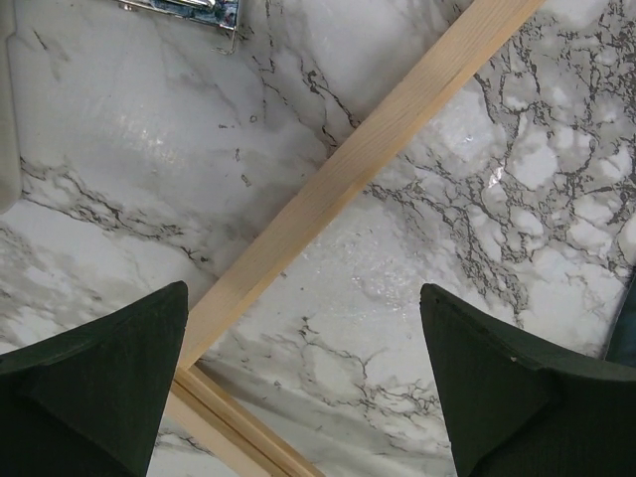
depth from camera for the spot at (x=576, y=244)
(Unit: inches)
8.7 inches
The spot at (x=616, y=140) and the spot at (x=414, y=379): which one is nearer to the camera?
the spot at (x=616, y=140)
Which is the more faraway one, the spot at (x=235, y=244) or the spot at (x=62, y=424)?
the spot at (x=235, y=244)
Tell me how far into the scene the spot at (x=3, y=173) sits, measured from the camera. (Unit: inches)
6.6 inches
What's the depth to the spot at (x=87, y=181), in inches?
6.9 inches
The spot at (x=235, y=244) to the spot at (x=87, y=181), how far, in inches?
2.8 inches
